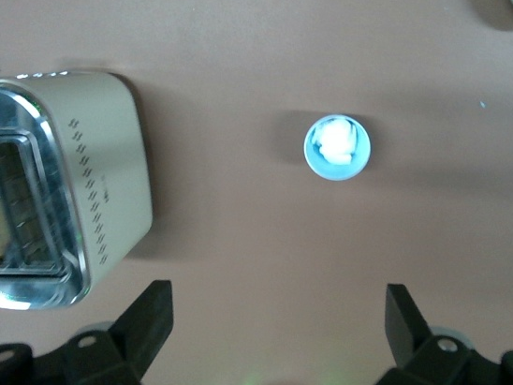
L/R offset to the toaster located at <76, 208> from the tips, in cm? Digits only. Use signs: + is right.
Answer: -22.0
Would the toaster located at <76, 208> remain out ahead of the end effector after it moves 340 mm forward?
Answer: No
